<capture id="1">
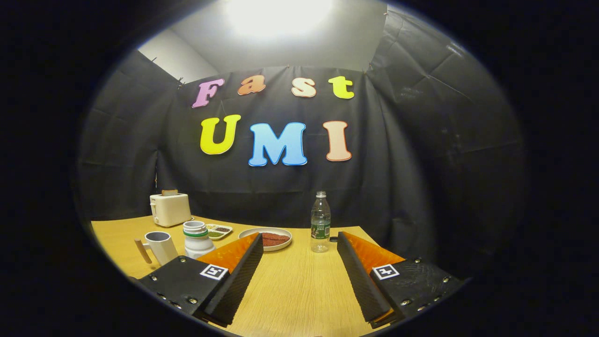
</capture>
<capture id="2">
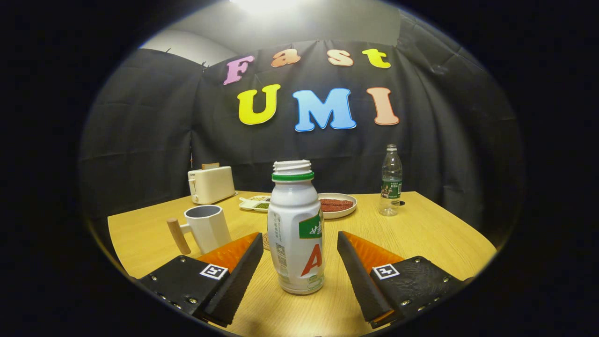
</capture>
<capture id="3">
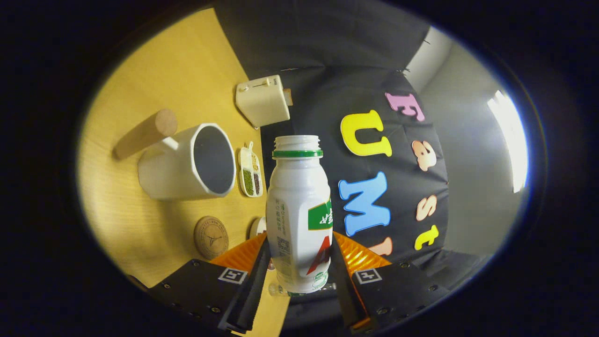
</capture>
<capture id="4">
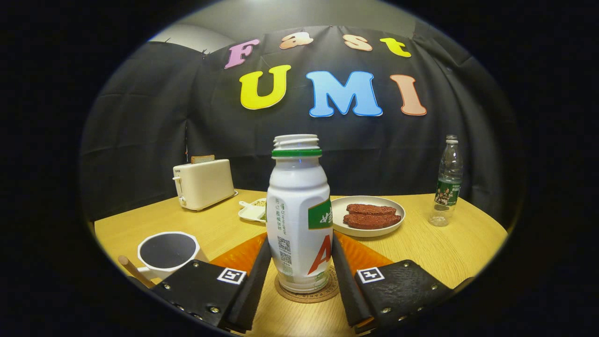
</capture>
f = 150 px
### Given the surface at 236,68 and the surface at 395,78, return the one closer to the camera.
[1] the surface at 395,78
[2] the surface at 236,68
1

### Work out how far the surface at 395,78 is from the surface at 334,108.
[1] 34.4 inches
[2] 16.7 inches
2

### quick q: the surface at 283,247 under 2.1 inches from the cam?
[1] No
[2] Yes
1

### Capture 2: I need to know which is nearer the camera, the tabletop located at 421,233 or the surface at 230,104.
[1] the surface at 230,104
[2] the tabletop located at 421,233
2

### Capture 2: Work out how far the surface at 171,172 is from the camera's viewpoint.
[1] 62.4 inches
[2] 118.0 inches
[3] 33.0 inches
3

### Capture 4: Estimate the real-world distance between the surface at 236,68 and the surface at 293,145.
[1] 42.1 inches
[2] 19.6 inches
1

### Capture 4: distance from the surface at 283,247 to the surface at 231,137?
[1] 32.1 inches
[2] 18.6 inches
1

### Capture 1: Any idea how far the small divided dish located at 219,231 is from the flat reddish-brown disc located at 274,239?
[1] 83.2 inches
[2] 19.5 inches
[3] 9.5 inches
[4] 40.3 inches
3

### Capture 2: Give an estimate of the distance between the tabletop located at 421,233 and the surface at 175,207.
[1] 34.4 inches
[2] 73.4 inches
1

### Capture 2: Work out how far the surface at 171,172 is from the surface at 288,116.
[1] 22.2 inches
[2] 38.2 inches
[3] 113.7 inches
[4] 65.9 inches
2

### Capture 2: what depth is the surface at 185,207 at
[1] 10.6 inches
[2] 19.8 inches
2

